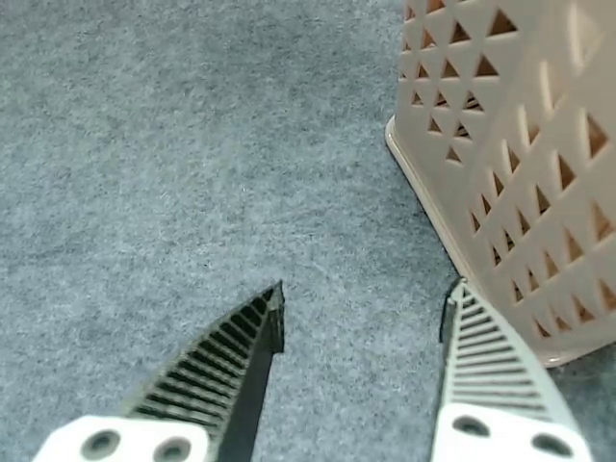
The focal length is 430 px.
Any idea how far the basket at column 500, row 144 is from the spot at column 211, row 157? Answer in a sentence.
As the crow flies, the basket at column 500, row 144 to the spot at column 211, row 157 is 157 mm.

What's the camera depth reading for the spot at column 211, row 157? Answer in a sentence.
The image puts the spot at column 211, row 157 at a depth of 241 mm.

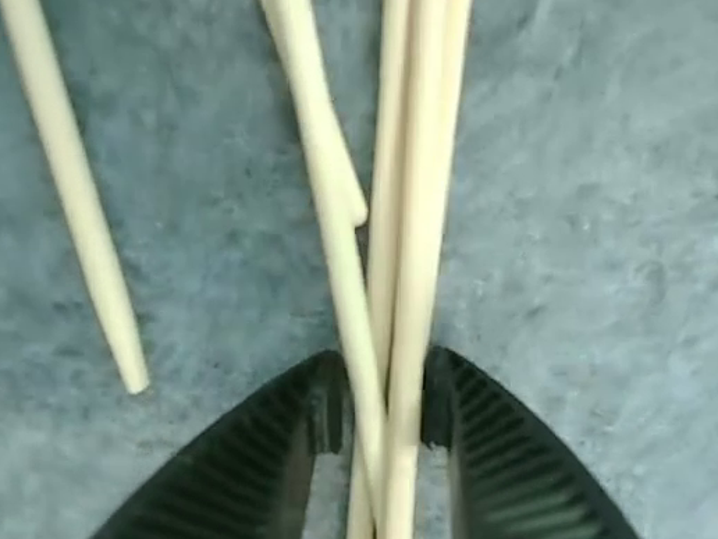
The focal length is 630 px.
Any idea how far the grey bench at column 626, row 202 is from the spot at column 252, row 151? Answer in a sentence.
As the crow flies, the grey bench at column 626, row 202 to the spot at column 252, row 151 is 72 mm.

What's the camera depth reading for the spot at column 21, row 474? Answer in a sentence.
The image puts the spot at column 21, row 474 at a depth of 122 mm.

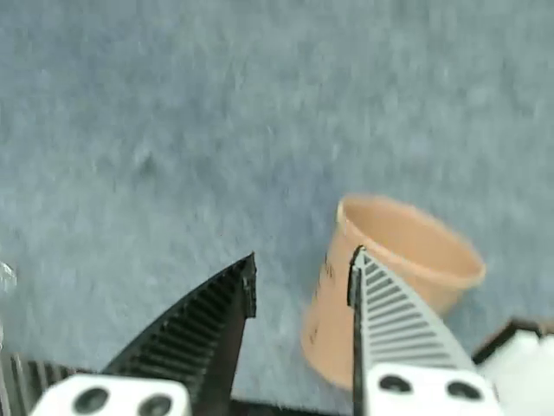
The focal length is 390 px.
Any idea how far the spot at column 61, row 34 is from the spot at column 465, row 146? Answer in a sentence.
As the crow flies, the spot at column 61, row 34 to the spot at column 465, row 146 is 263 mm.

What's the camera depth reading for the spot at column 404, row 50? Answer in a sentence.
The image puts the spot at column 404, row 50 at a depth of 207 mm.

